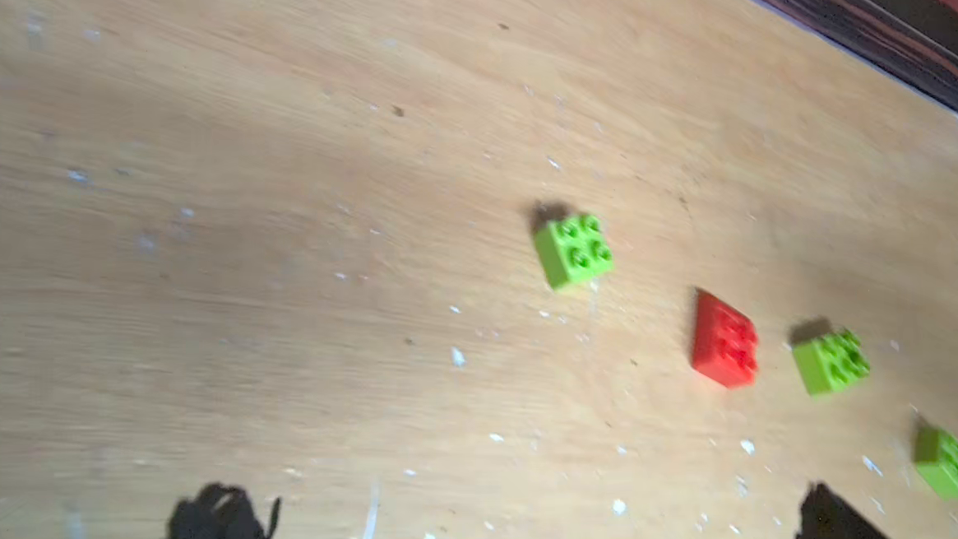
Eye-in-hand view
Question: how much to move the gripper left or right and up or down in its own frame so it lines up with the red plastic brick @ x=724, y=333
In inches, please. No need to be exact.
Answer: Go 5 in right and 5 in down.

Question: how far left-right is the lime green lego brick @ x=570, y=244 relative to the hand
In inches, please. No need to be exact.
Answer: Looks like 1 in right.

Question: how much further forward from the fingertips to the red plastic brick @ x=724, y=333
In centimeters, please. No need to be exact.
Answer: 21 cm or so.

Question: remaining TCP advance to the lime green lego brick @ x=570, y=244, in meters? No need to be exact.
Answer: Looks like 0.20 m.

